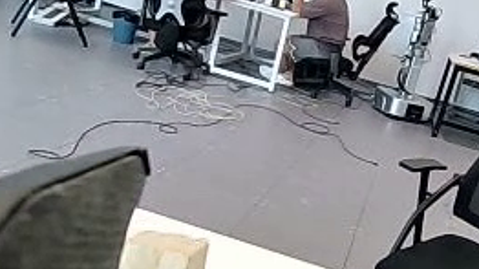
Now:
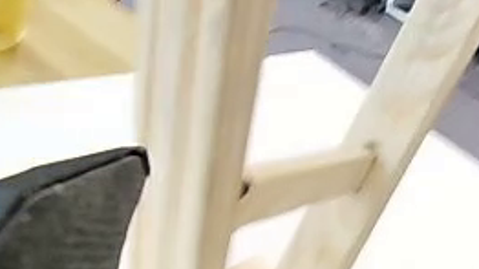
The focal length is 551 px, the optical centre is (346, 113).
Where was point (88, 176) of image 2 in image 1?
on the gripper
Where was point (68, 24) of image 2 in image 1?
out of view
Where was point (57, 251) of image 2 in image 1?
on the gripper
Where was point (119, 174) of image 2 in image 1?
on the gripper
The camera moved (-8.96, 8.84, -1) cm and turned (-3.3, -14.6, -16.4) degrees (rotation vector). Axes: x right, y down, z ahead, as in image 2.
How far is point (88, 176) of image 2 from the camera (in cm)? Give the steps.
Same point in image 1: it moves with the camera, so can't triangulate
Depth ~ 7.9 cm
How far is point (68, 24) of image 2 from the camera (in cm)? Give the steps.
Same point in image 1: out of view, so can't triangulate
Depth ~ 60.4 cm
